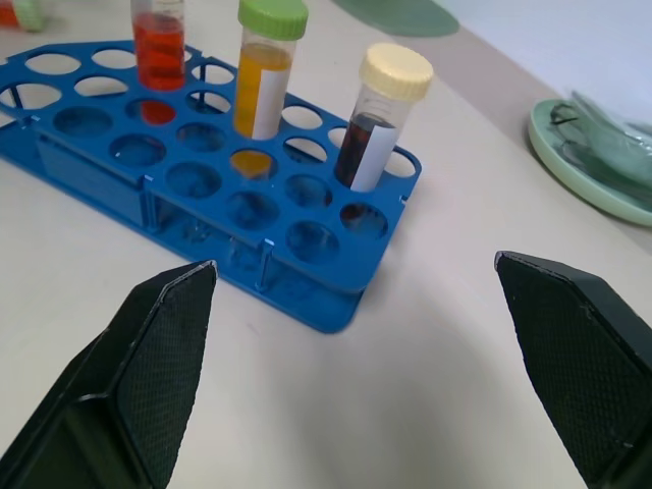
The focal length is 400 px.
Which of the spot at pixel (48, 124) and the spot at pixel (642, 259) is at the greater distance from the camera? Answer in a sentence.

Of the pair the spot at pixel (48, 124) and the spot at pixel (642, 259), the one farther out is the spot at pixel (642, 259).

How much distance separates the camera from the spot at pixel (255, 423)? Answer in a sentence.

The range from the camera to the spot at pixel (255, 423) is 6.9 inches.

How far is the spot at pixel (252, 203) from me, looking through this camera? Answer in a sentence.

The camera is separated from the spot at pixel (252, 203) by 8.2 inches.

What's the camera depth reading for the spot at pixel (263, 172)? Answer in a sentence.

The spot at pixel (263, 172) appears at a camera distance of 9.1 inches.

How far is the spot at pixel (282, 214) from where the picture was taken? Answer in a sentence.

The spot at pixel (282, 214) lies at roughly 7.9 inches from the camera.

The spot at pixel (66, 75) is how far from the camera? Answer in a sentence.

The camera is separated from the spot at pixel (66, 75) by 9.0 inches.

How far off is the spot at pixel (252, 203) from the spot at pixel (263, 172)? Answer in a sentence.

Taking depth into account, the spot at pixel (263, 172) and the spot at pixel (252, 203) are 1.2 inches apart.

